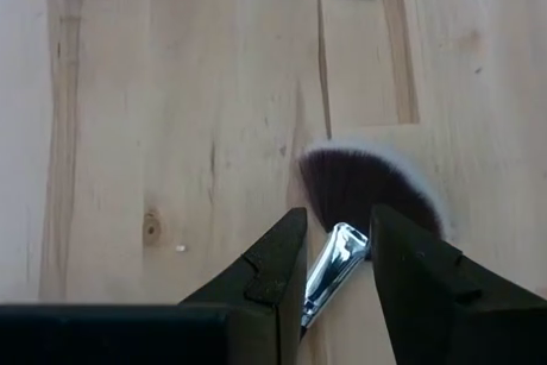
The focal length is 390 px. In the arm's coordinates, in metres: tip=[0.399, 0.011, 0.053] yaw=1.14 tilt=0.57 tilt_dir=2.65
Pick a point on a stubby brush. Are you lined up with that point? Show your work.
Stubby brush: pixel (357, 175)
Where the gripper would land: (322, 228)
Gap right in the image ≈ 0.016 m
Gap up in the image ≈ 0.024 m
Image right, in the arm's axes = (cos(yaw), sin(yaw)) = (cos(1.14), sin(1.14)) = (0.418, 0.909)
Image up, in the arm's axes = (-sin(yaw), cos(yaw)) = (-0.909, 0.418)
Move = gap right × image right + gap up × image up = 0.016 × (0.418, 0.909) + 0.024 × (-0.909, 0.418) = (-0.015, 0.025) m
Target = tip + move = (0.399, 0.011) + (-0.015, 0.025) = (0.384, 0.036) m
Length of the move = √((-0.015)² + 0.025²) = 0.029 m
Lined up (within 0.02 m)? 0.029 ≥ 0.02, so no
